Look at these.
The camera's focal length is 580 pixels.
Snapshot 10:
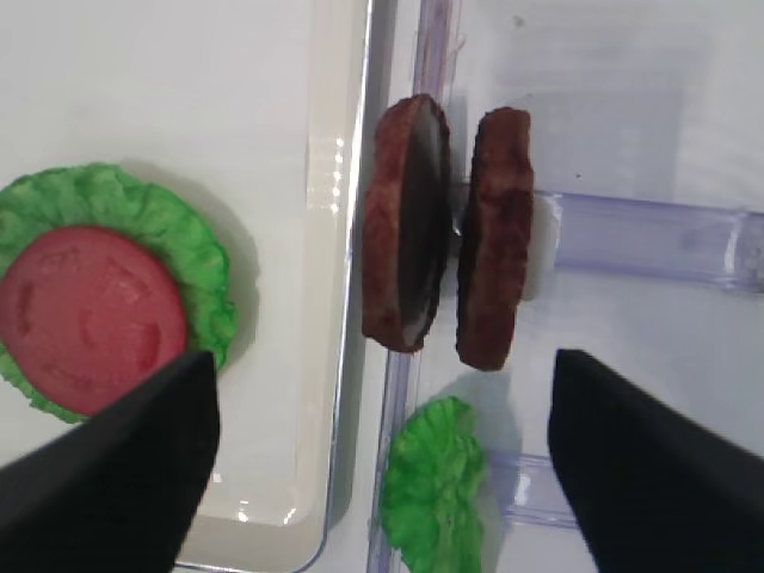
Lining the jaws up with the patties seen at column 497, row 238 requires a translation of 3.3 cm right and 1.5 cm up.
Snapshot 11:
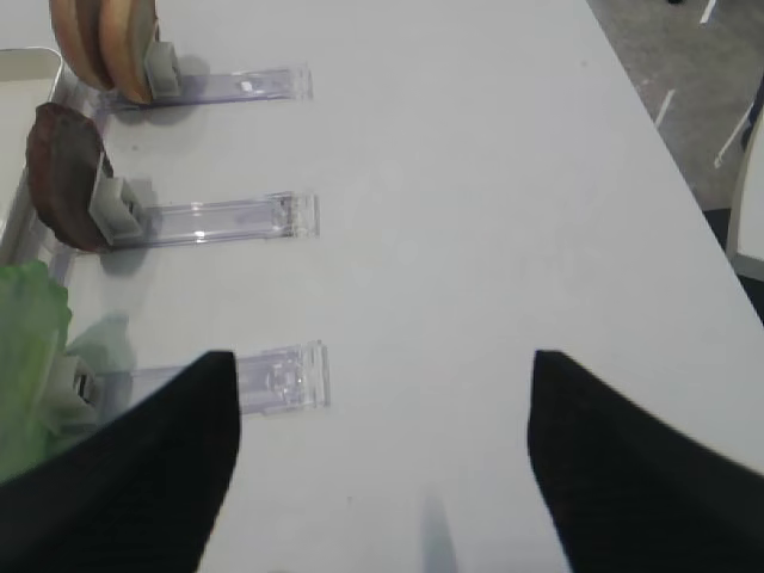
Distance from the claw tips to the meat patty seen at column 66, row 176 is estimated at 29.3 cm.
